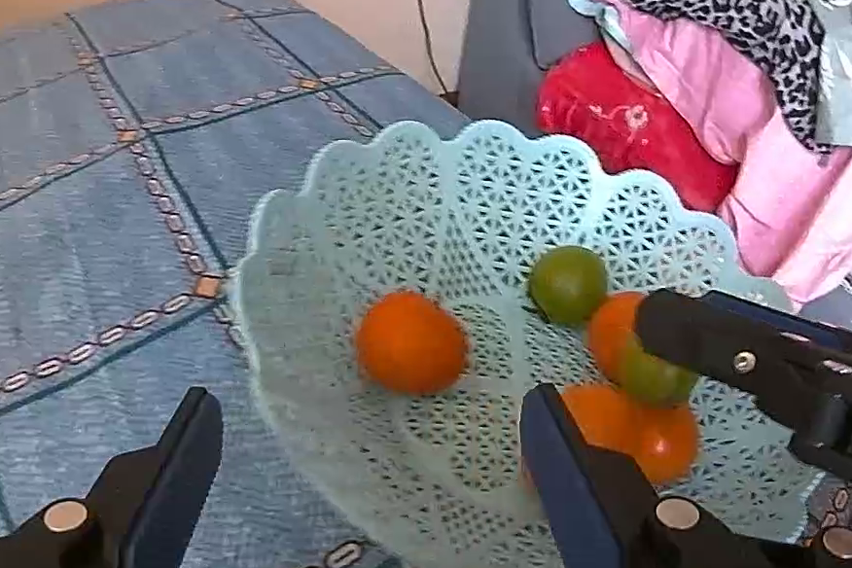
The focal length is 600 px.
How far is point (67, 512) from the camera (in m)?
0.07
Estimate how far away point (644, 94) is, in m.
1.26
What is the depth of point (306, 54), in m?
0.42
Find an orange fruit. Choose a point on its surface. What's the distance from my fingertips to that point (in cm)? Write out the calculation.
Where the fingertips would meet: at (369, 396), depth ≈ 13.1 cm
Orange fruit: at (412, 348), depth ≈ 19.2 cm
Forward = object depth − fingertip depth = 19.2 − 13.1 = 6.1 cm
Right of the fingertips ≈ 1.4 cm
Down from the fingertips ≈ 0.0 cm
Distance = √(forward² + right² + down²) = √(6.1² + 1.4² + 0.0²) = 6.3 cm
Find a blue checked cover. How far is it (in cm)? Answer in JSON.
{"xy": [50, 191], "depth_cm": 29.3}
